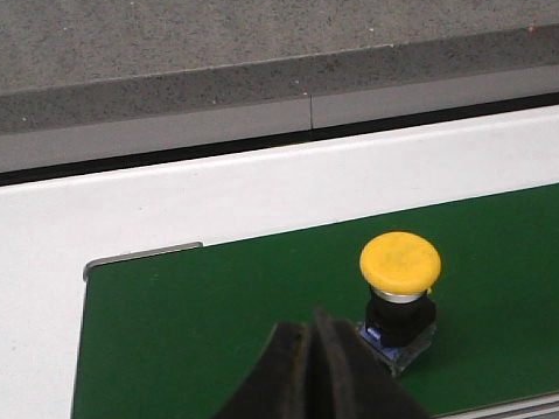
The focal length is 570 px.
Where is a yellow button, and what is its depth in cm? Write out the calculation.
Position in the image: (399, 264)
Opposite edges: (360, 263), (440, 263)
Span in the image = 440 - 360 = 80 px
Actual span ~ 3.6 cm
Depth = focal length * actual span / span in the image = 570 * 3.6 / 80 = 25.6 cm
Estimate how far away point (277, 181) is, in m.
0.529
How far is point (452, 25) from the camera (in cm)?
51.8
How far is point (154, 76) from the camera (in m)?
0.492
